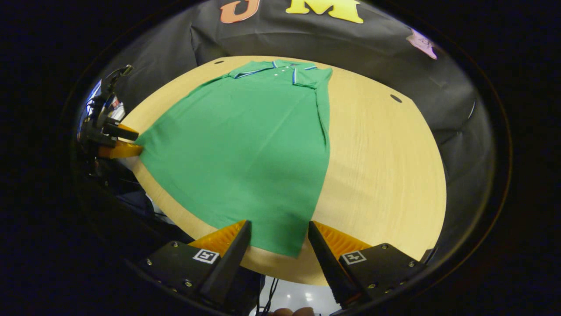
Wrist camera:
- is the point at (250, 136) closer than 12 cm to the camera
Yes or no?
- no
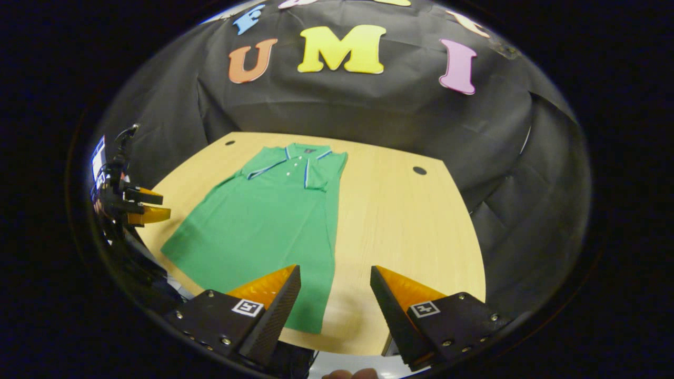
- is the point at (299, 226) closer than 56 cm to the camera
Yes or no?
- yes
